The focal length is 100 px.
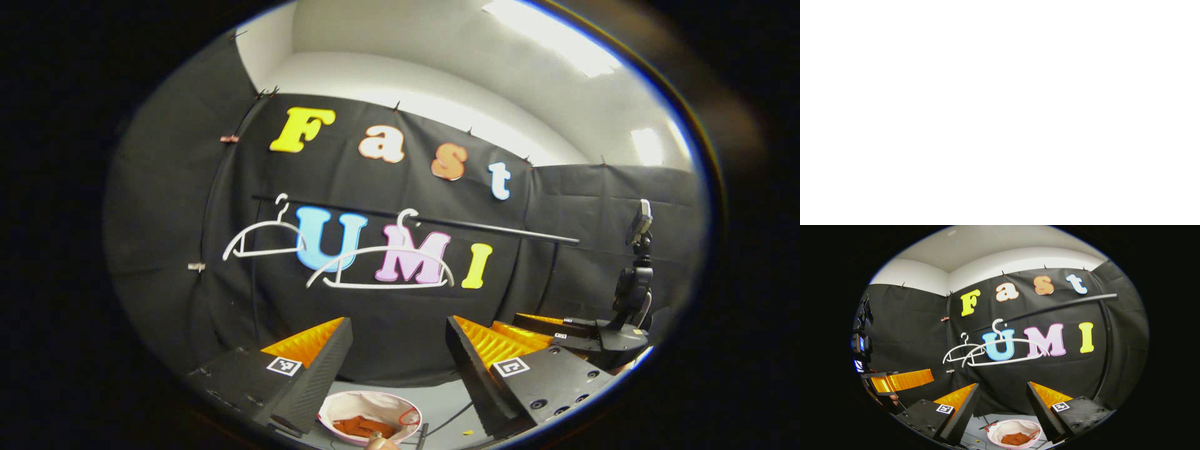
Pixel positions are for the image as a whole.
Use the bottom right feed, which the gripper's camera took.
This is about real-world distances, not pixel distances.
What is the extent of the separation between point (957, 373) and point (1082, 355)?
1277mm

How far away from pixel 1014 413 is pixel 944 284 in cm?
281.8

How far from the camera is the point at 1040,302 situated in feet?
2.583

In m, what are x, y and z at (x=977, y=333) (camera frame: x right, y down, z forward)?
(-0.222, -0.071, 0.952)

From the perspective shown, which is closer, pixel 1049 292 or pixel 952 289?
pixel 1049 292

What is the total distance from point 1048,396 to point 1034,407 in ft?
0.079

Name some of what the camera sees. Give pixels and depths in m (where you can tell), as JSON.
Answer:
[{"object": "clothes", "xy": [1018, 439]}, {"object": "rail", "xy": [1050, 309], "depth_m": 0.763}]

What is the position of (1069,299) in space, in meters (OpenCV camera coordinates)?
(0.636, -0.424, 0.691)

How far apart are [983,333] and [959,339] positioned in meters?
0.297

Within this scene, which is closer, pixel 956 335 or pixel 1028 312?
pixel 1028 312

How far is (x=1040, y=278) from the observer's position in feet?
2.526

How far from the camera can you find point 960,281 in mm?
1498

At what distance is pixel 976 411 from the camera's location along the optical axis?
3.133ft

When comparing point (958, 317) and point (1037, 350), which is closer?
point (1037, 350)

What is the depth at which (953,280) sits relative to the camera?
157.4cm

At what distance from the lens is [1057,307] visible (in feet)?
2.425

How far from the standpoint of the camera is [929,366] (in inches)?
29.48

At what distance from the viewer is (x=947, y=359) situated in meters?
0.966
